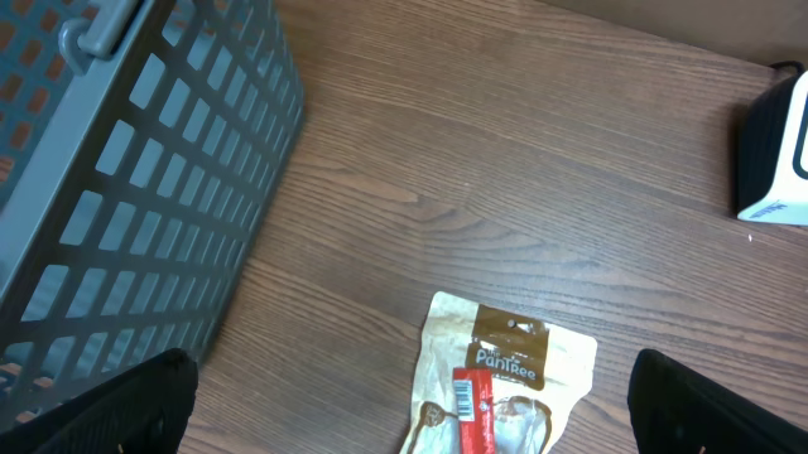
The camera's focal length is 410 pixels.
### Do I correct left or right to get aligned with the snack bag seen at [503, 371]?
right

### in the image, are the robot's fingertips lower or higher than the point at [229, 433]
Higher

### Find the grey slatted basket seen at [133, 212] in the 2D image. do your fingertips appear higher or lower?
Lower

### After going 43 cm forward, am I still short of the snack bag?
No

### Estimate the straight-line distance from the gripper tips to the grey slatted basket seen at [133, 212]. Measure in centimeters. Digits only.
19.2

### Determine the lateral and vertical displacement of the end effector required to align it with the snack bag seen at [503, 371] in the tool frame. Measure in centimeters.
right by 8.5, down by 19.7

